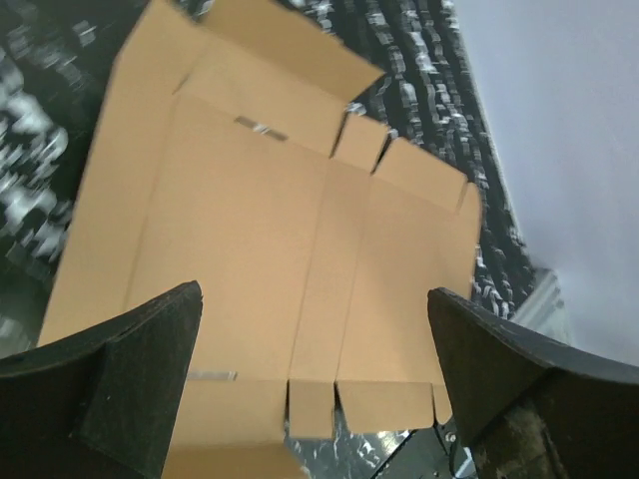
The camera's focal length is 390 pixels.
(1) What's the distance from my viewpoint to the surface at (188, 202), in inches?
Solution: 14.4 in
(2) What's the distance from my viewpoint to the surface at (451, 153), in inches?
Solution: 22.8 in
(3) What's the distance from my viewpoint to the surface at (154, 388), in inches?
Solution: 4.1 in
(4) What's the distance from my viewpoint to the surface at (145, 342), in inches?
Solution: 3.9 in
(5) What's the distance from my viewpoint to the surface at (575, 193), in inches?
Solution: 25.6 in
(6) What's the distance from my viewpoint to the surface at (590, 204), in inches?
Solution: 25.2 in
